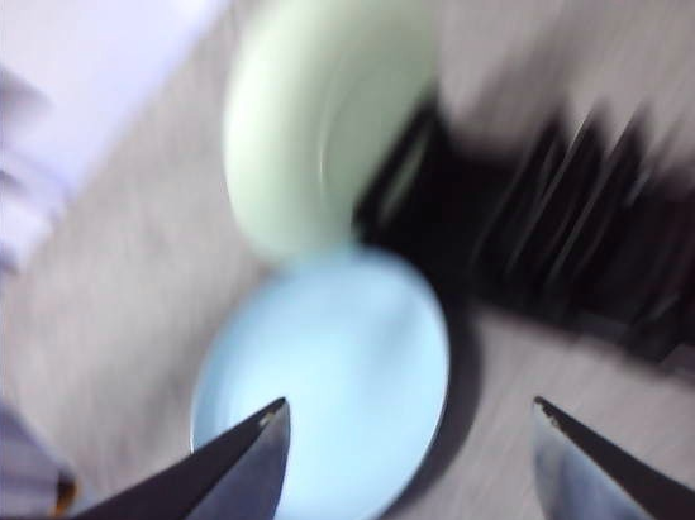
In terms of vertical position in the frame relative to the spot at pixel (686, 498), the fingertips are further up.
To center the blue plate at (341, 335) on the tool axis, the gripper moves 5.0 centimeters left and 10.0 centimeters down.
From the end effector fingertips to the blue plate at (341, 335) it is 28.5 centimeters.
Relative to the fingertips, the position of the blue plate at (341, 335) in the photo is higher.
